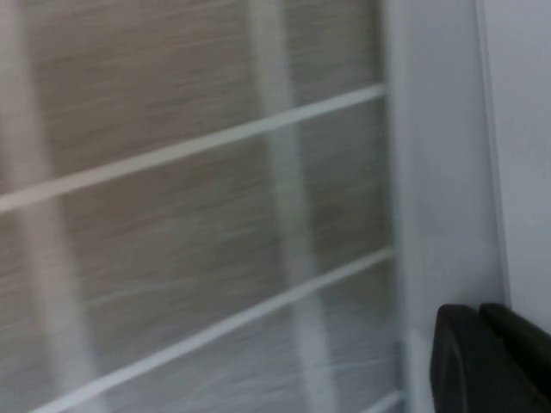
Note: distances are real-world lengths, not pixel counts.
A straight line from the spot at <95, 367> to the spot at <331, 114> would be 8.4 centimetres long.
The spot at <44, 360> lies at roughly 11.2 centimetres from the camera.
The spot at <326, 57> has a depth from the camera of 13.5 centimetres.
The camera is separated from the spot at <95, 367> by 11.7 centimetres.
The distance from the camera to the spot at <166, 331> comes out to 12.4 centimetres.
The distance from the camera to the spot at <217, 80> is 12.4 centimetres.
